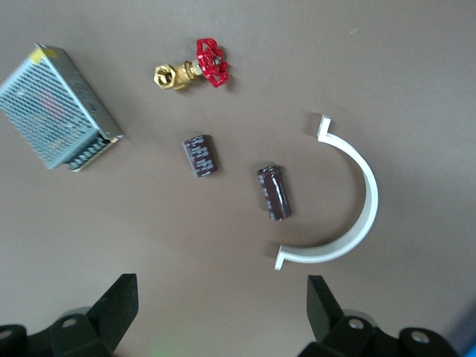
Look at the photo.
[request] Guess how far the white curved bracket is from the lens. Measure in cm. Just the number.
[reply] 36.0
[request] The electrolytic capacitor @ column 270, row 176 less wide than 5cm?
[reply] Yes.
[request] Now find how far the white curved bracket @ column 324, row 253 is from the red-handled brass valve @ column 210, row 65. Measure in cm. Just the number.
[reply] 25.7
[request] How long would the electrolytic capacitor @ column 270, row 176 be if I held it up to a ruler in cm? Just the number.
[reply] 6.6
